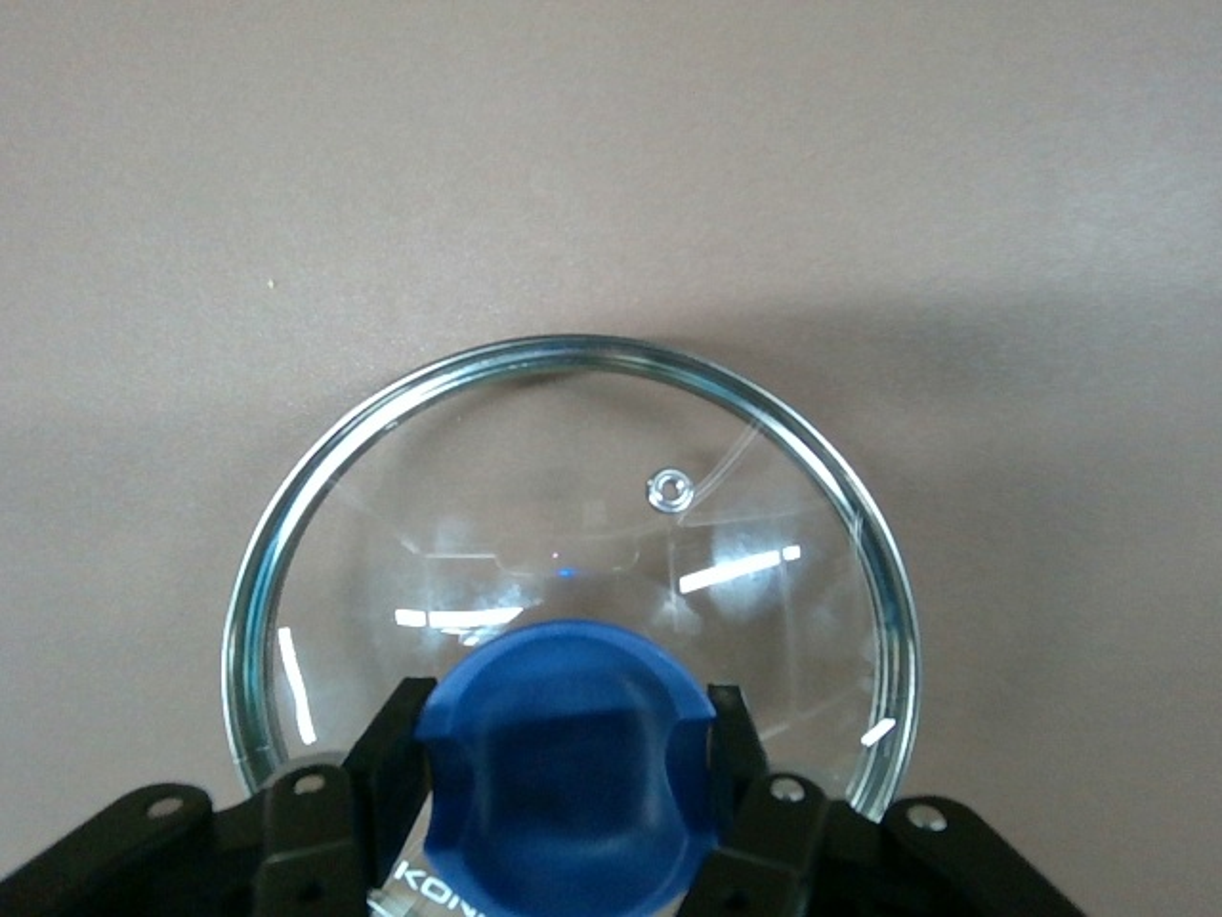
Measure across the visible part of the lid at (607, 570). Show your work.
Actual span: about 15.2 cm
Edges: (247, 555), (905, 584)
Span in pixels = sqrt((905 - 247)^2 + (584 - 555)^2) = 659 px
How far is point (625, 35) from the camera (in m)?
0.20
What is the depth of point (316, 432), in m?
0.22
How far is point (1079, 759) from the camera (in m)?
0.24
